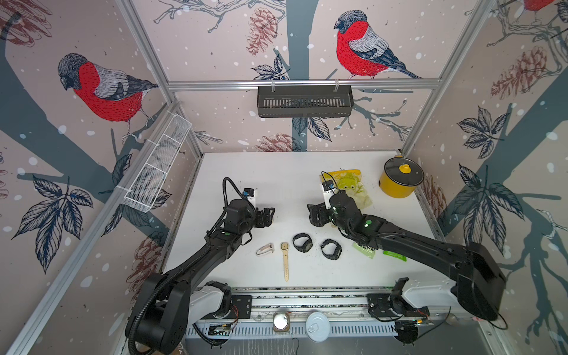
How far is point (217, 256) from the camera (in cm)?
56.4
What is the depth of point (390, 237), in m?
0.539
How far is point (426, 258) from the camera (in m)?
0.480
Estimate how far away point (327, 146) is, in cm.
125.6
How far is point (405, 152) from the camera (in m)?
1.246
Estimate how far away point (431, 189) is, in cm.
103.3
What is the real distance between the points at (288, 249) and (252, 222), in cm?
22.5
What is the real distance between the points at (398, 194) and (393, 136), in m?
0.351
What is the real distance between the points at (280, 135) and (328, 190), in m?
0.591
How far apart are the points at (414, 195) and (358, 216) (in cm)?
59.1
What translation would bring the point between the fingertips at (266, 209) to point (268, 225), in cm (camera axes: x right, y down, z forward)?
1.9, 4.2, -9.0
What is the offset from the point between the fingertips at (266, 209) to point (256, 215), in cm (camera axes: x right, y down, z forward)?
-2.4, 0.3, -10.1
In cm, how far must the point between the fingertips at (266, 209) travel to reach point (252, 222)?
13.2
